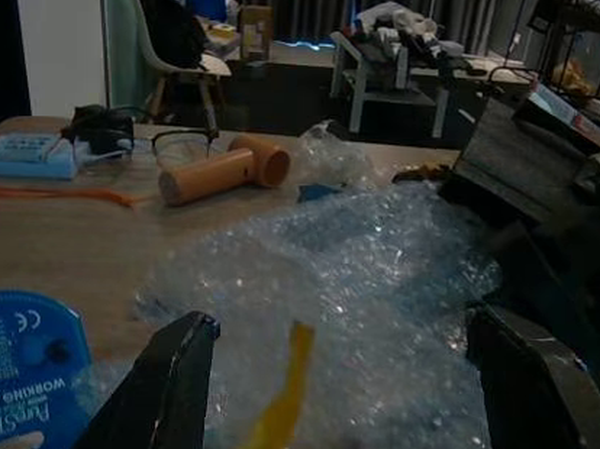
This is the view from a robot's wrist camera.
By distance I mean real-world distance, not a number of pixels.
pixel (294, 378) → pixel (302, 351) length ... 12 mm
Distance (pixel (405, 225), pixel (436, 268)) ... 30 mm
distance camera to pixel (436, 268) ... 304 mm
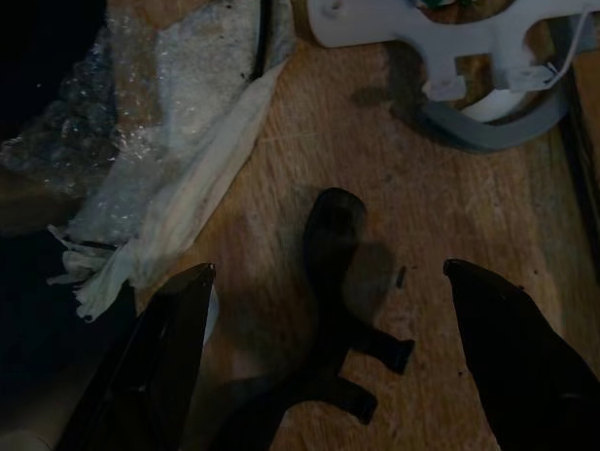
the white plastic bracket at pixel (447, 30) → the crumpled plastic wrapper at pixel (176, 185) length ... 116 mm
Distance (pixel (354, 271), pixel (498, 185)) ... 65 mm
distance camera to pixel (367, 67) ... 158 mm
